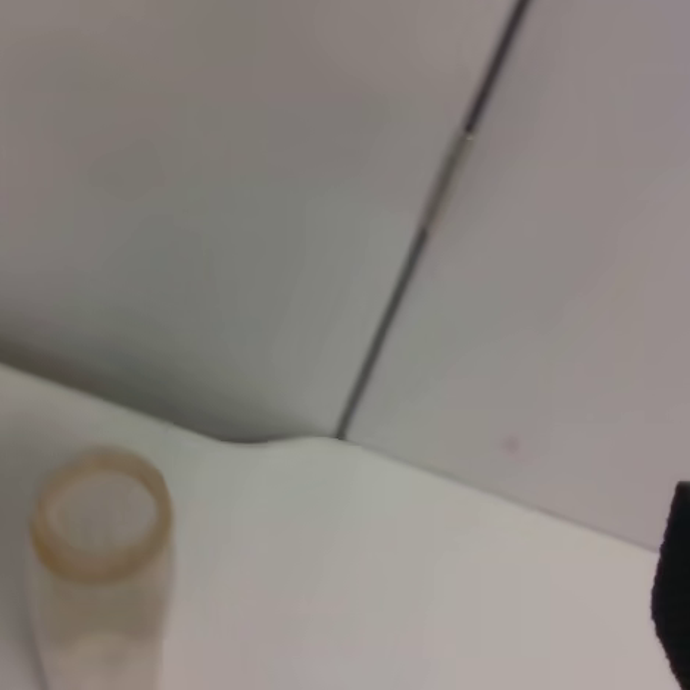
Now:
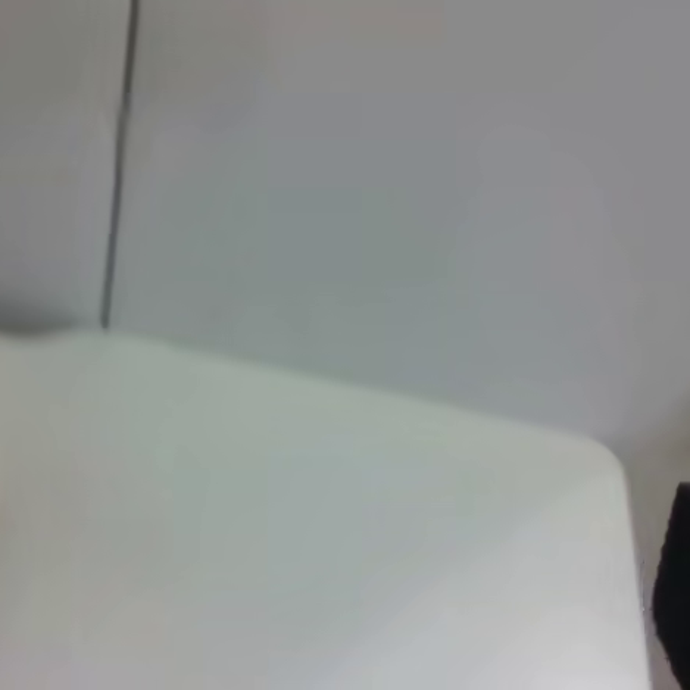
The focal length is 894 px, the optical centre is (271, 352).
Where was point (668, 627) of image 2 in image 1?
on the gripper
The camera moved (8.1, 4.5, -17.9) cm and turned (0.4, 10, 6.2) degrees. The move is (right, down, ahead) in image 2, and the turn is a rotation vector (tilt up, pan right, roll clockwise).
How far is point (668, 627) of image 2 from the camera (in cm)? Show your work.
In image 1: it moves with the camera, so can't triangulate
Depth by eye ≈ 12.1 cm
